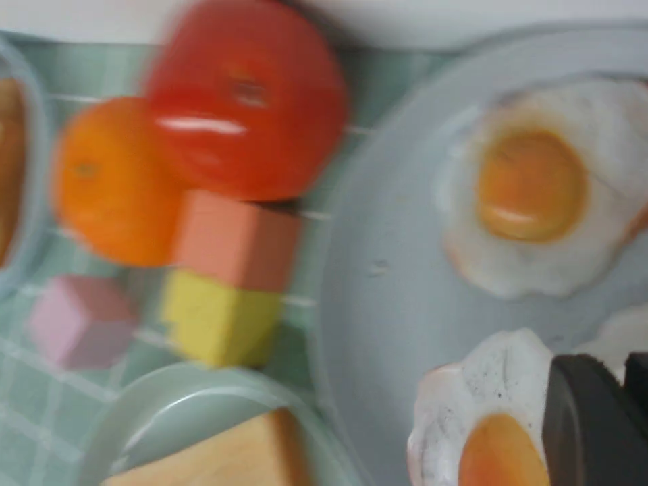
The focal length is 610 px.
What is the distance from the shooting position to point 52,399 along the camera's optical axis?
0.36 m

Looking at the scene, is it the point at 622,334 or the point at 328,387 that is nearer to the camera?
the point at 622,334

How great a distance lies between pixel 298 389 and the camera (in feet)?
0.87

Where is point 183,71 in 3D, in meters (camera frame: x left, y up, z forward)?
(0.047, 0.057, 0.211)

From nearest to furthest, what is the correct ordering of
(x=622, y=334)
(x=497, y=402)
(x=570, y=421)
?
(x=570, y=421) < (x=497, y=402) < (x=622, y=334)

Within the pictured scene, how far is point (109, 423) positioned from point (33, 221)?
0.13 meters

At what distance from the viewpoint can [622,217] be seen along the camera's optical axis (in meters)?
0.19

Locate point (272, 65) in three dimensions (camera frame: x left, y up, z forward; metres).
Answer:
(0.018, 0.061, 0.213)

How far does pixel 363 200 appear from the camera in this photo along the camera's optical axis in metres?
0.24

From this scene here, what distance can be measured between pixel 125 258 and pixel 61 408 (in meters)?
0.13

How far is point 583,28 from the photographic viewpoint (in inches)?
7.63

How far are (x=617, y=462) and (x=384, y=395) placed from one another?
0.16 metres

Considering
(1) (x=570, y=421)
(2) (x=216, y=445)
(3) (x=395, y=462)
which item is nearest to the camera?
(1) (x=570, y=421)

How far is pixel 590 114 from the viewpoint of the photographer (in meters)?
0.20

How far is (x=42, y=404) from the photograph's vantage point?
0.37 metres

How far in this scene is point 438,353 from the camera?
23.0 centimetres

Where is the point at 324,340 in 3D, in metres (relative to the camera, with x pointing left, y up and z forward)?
(0.000, -0.039, 0.246)

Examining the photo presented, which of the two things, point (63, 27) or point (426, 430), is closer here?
point (426, 430)

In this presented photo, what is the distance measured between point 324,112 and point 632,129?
106mm

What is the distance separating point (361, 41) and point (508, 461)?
181mm

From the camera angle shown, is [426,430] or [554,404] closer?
[554,404]

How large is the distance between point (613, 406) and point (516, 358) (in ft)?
0.15

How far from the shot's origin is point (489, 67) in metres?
0.21
